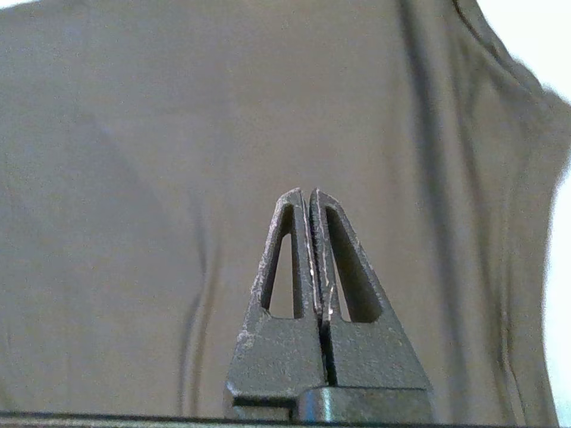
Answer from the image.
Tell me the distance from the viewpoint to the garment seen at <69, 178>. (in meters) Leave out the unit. 0.292
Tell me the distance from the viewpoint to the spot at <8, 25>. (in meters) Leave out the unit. 0.333
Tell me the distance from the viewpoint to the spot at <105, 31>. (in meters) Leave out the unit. 0.301
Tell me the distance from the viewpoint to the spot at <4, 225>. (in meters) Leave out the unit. 0.309
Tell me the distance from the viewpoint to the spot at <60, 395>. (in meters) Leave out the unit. 0.282
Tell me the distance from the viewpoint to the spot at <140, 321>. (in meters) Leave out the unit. 0.261
